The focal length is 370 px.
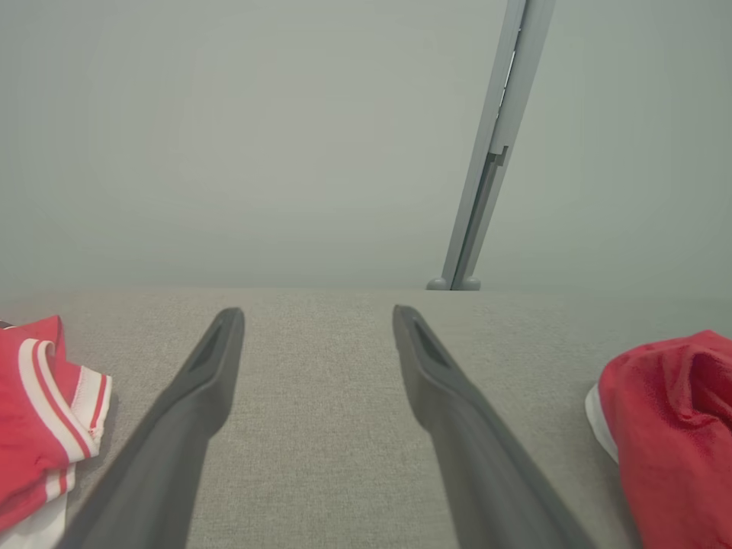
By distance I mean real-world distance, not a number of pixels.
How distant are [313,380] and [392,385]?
6.4 cm

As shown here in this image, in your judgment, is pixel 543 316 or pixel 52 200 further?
pixel 52 200

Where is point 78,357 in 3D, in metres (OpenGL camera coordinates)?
(-0.245, -0.071, -0.289)

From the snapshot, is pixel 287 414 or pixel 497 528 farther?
pixel 287 414

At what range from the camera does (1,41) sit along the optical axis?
18.35 inches

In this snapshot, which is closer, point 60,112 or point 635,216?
point 60,112

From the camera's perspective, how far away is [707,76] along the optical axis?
69.6 cm

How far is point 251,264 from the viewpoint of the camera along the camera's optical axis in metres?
0.70

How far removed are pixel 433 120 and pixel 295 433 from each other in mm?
568

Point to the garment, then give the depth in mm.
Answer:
(699,426), 214 mm

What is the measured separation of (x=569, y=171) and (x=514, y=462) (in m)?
0.80

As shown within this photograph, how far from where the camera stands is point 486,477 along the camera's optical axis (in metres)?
0.06

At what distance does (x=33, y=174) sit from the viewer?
1.802 ft

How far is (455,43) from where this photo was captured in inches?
23.80

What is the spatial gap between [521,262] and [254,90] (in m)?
0.61

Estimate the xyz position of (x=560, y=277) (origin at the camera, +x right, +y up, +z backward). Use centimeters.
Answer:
(42.0, -0.9, -85.3)

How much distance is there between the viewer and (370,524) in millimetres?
204

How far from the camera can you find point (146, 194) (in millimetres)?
604
